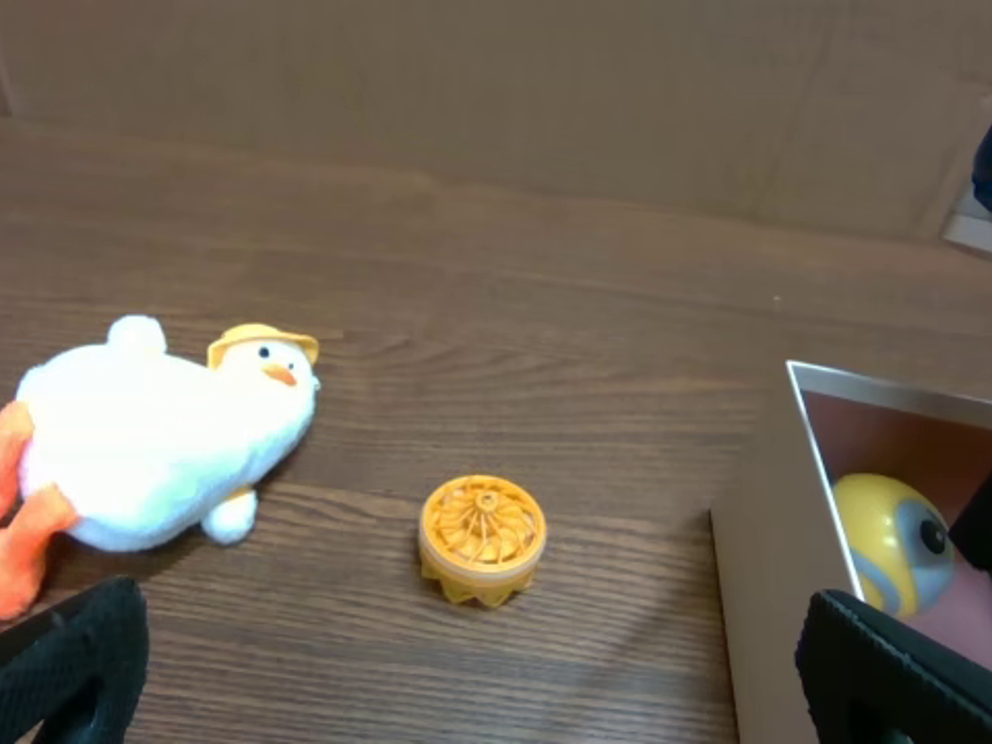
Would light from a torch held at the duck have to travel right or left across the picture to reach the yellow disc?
right

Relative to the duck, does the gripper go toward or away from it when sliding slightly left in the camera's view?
toward

